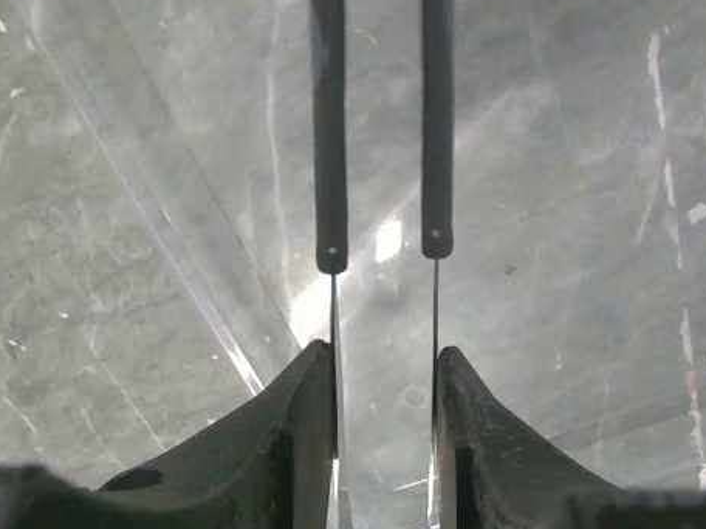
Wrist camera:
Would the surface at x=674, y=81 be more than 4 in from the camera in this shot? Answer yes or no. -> yes
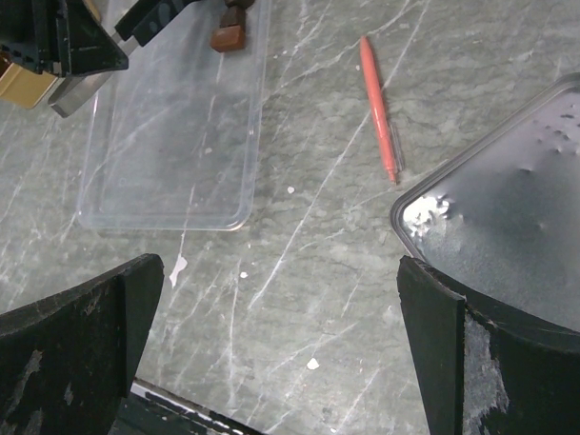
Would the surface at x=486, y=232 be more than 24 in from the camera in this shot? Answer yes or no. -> no
